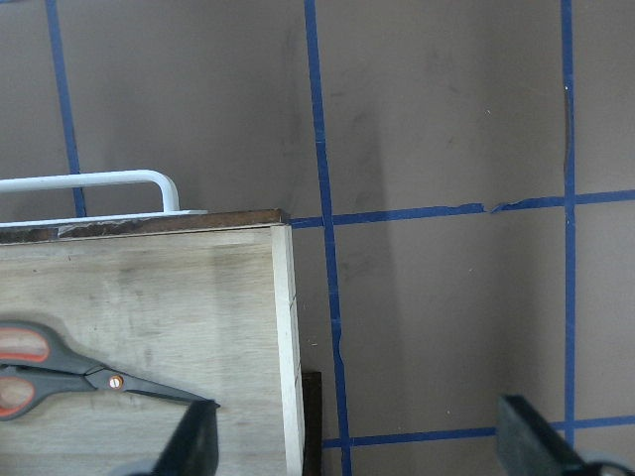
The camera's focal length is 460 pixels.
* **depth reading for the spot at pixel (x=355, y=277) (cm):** 46.6
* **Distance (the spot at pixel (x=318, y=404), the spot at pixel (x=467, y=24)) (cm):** 37.9
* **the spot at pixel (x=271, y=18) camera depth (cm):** 43.1
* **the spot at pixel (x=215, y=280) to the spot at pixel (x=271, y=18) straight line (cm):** 25.3
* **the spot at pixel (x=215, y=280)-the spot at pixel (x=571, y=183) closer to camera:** spot at pixel (x=215, y=280)
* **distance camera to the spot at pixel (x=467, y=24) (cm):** 43.0
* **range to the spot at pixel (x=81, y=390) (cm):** 34.9
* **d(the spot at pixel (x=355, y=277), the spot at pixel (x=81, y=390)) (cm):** 25.8
